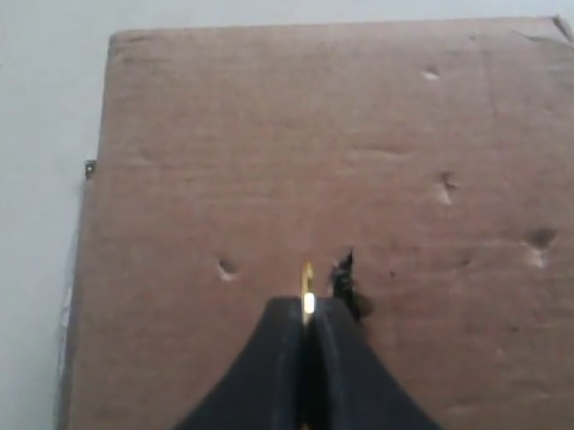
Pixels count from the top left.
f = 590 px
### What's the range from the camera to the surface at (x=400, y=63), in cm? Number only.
15.9

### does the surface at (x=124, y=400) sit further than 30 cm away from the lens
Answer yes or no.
No

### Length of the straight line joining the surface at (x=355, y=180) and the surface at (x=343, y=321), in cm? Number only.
5.6

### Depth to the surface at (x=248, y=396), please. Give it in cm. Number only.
8.1

